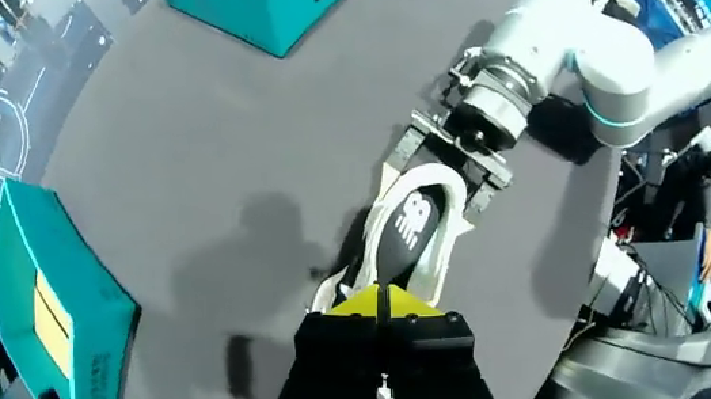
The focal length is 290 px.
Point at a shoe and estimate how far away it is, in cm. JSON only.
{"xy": [414, 224], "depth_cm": 31.0}
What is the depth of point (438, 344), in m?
0.07
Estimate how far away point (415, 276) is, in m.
0.29
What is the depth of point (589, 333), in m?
0.64
